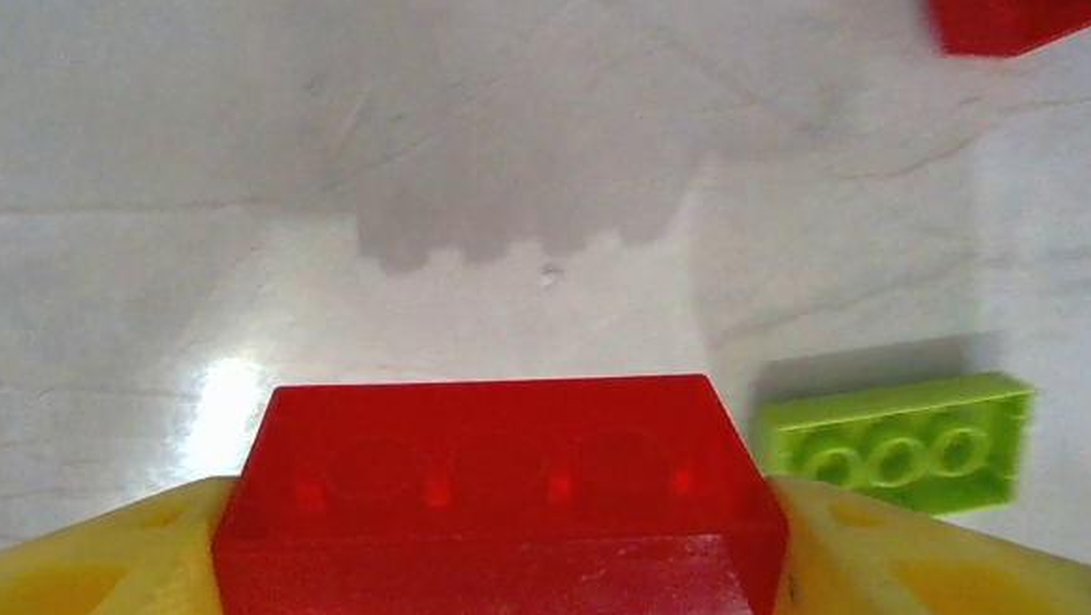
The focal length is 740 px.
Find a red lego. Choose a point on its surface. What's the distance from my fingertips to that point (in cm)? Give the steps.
Where the fingertips would meet: at (502, 522), depth ≈ 9.3 cm
Red lego: at (558, 521), depth ≈ 7.9 cm
Ahead = object depth - fingertip depth = 7.9 - 9.3 = -1.4 cm
Right of the fingertips ≈ 0.6 cm
Down from the fingertips ≈ -0.5 cm
Distance = √(ahead² + right² + down²) = √((-1.4)² + 0.6² + (-0.5)²) = 1.6 cm
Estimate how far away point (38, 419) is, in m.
0.147
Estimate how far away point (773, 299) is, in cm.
16.7
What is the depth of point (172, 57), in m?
0.133
